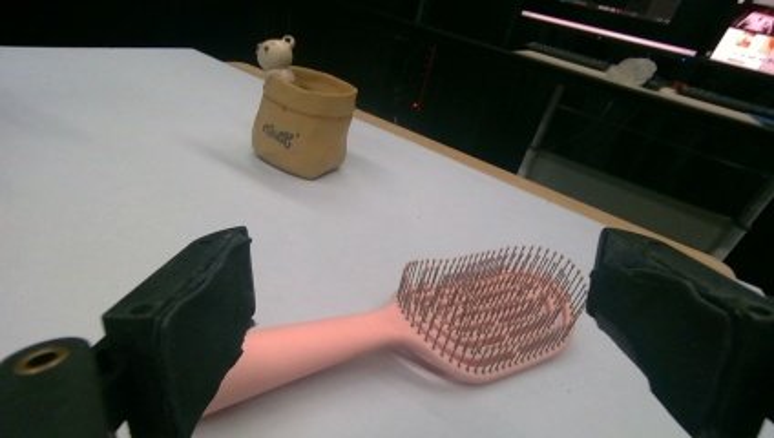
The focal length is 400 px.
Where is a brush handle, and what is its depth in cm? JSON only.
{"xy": [289, 351], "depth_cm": 16.5}
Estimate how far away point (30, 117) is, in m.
0.33
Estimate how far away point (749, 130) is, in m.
0.89
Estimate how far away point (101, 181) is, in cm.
27.4
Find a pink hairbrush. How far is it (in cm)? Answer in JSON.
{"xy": [482, 311], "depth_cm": 23.0}
